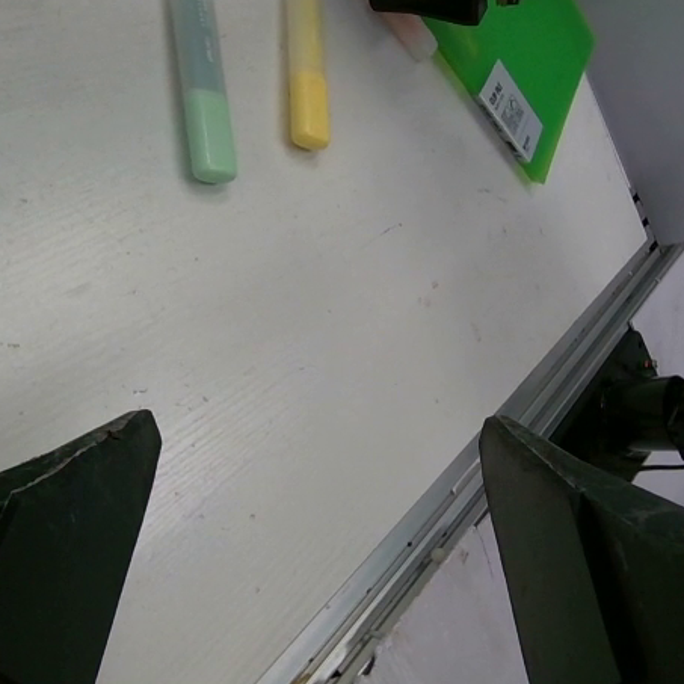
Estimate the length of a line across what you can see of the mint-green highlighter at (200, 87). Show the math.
Real span ≈ 2.3 cm
Endpoints: (180, 90), (223, 84)
Span in pixels = √((223 − 180)² + (90 − 84)²) = 43 px
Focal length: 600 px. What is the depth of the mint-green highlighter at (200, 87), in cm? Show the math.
Depth = focal length × real span / span in pixels = 600 × 2.3 / 43 = 32.1 cm
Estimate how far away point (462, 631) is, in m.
0.387
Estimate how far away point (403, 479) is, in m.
0.376
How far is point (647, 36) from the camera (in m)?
0.593
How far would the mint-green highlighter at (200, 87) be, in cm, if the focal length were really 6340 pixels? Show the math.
Depth = focal length × real span / span in pixels = 6340 × 2.3 / 43 = 339.1 cm
